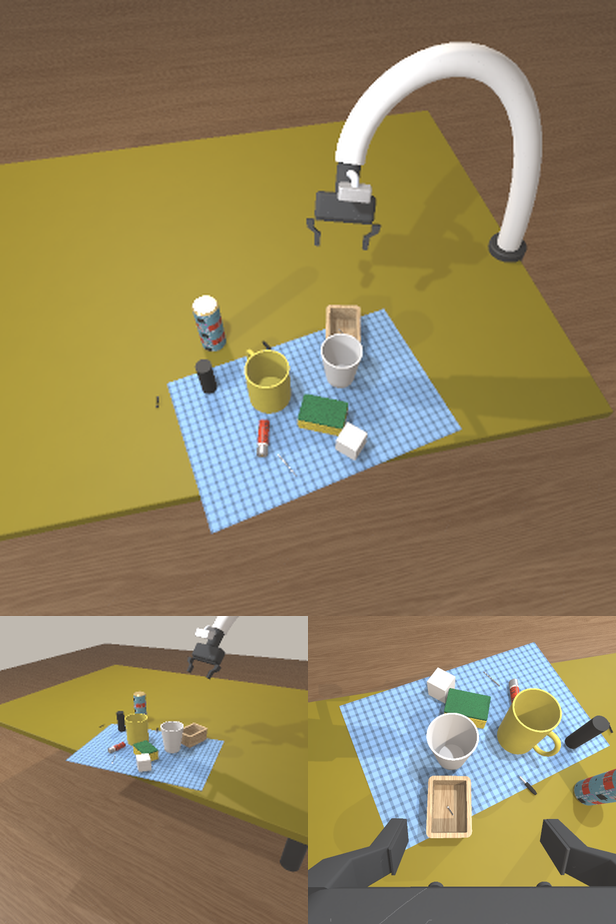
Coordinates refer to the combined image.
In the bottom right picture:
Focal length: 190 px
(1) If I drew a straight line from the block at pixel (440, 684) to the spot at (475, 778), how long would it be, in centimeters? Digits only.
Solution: 20.4
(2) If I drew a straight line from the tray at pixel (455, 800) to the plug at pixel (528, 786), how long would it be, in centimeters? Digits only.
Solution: 14.9
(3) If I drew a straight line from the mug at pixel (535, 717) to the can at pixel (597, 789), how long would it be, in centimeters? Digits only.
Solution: 17.7
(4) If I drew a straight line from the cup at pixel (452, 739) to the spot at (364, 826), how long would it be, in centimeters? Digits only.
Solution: 22.9
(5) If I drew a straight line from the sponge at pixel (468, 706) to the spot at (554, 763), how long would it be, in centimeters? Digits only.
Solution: 22.0
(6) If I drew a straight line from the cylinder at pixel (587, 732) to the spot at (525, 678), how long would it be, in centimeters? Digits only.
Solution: 20.2
